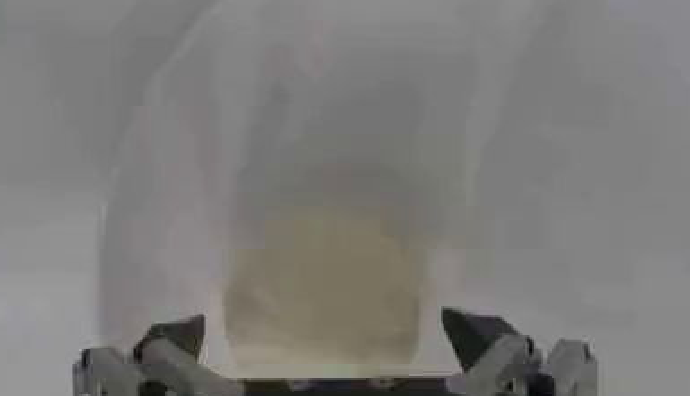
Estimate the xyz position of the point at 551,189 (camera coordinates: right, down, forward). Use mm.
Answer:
(82, -4, 241)

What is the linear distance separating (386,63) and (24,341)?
0.626 feet

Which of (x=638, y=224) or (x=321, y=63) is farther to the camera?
(x=638, y=224)

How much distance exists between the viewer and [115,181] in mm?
214

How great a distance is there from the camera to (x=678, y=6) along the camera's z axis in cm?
22.0

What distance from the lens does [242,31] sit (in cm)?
20.8

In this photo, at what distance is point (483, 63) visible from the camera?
0.23 metres

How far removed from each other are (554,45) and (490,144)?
4.3cm

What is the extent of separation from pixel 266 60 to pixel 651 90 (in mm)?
148

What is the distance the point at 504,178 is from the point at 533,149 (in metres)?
0.02

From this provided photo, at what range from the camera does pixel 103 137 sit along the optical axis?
0.23 metres

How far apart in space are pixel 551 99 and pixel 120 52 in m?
0.17

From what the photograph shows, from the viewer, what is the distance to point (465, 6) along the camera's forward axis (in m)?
0.22

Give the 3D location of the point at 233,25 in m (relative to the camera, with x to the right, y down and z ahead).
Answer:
(-0.040, -0.062, 0.207)

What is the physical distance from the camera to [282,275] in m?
0.24

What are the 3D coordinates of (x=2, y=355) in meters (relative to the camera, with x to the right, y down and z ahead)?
(-0.148, 0.068, 0.241)

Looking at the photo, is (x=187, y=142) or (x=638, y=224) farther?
(x=638, y=224)

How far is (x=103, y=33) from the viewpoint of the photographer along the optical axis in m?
0.22

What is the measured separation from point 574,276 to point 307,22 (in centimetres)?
14.9

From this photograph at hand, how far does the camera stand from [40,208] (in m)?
0.23
